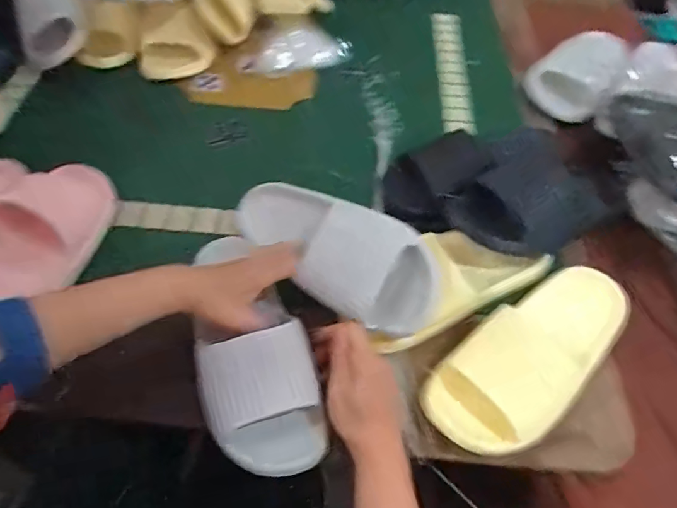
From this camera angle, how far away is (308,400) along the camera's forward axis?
0.424 meters

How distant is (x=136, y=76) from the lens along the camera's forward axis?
72.4 cm

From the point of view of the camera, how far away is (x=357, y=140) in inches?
27.47

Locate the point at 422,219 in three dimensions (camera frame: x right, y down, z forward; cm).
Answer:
(10.2, -4.2, 57.9)

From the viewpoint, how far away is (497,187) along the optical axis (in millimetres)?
543

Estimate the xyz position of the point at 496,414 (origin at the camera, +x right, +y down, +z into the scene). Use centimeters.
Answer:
(14.5, 14.7, 43.8)

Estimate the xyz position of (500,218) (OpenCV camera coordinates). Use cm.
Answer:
(18.6, -4.1, 54.9)

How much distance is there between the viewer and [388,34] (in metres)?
1.066

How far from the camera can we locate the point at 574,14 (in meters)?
1.282

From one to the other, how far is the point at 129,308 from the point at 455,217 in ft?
1.195

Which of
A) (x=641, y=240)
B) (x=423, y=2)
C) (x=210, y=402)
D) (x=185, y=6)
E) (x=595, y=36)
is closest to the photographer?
(x=210, y=402)

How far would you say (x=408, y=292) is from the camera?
0.439 meters

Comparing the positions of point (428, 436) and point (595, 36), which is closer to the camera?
point (428, 436)

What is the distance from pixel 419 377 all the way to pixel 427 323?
54mm

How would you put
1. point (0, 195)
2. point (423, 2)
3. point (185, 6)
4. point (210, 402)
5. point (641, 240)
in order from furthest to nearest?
point (423, 2) > point (185, 6) > point (641, 240) > point (0, 195) > point (210, 402)

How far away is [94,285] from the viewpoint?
1.377 feet

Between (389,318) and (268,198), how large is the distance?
0.210 m

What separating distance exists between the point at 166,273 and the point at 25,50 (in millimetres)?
486

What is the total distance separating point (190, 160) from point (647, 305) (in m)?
0.669

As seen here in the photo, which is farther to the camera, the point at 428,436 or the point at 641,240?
the point at 641,240

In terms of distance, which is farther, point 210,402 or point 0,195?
point 0,195

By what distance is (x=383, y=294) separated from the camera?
449mm

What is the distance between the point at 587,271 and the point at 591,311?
0.148ft
